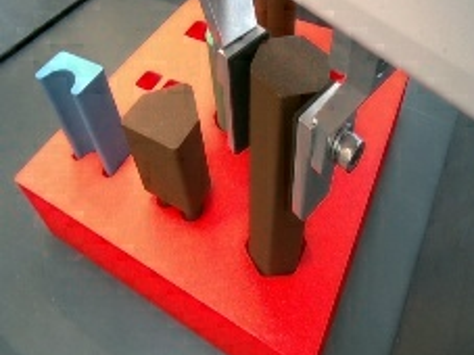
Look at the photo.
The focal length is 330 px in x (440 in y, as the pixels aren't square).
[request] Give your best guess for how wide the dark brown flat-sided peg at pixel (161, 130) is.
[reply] Probably around 1.6 in.
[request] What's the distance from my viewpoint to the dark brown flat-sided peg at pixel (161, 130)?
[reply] Somewhere near 6.7 in.
